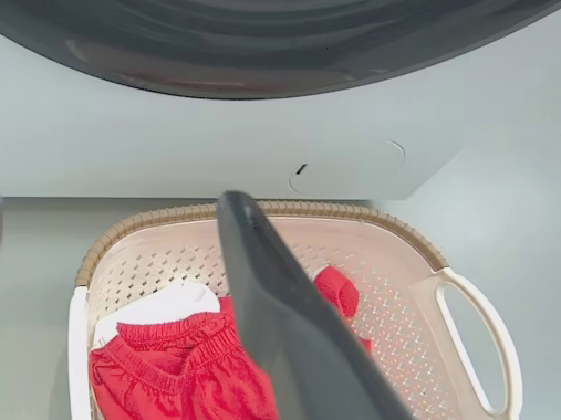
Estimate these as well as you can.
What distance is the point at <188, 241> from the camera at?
Looks like 438 millimetres.

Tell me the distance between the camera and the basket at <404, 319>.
About 505 millimetres.

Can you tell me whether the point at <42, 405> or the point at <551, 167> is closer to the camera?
That's the point at <42, 405>.

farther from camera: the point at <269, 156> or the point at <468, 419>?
The farther one is the point at <269, 156>.

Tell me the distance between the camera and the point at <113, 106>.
About 402 millimetres from the camera.

